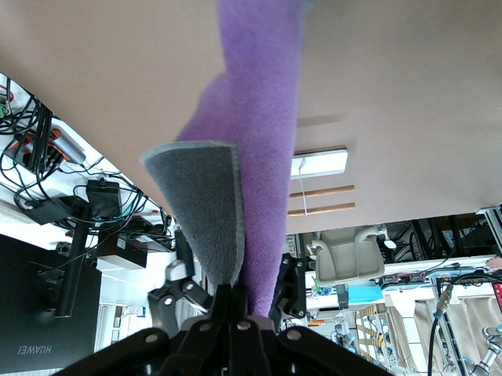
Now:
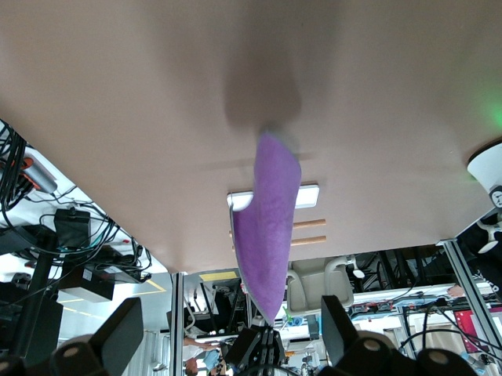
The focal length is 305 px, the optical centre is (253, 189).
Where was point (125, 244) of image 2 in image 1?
[155, 214]
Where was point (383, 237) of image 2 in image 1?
[417, 205]
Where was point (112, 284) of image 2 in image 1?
[145, 253]
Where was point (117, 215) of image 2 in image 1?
[144, 185]
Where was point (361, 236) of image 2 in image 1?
[393, 204]
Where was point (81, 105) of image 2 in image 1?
[99, 70]
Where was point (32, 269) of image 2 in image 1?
[71, 238]
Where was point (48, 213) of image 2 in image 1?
[80, 184]
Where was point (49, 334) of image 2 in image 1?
[90, 297]
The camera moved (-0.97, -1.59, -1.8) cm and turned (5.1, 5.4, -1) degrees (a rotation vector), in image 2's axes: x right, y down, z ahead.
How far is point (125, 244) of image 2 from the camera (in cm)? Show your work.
Same point in image 1: (155, 214)
Lens distortion: small
With the camera's turn undone = (155, 214) rotated by (-5.1, -5.4, 1) degrees = (120, 241)
Shift in x = 120 - 125 = -5 px, too small to triangulate
Depth by eye ≈ 103.2 cm
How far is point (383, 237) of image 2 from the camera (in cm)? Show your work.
Same point in image 1: (417, 205)
Lens distortion: small
With the camera's turn undone = (417, 205) rotated by (-5.1, -5.4, 1) degrees = (382, 234)
Shift in y = 234 - 237 = -3 px, too small to triangulate
Depth by eye ≈ 109.7 cm
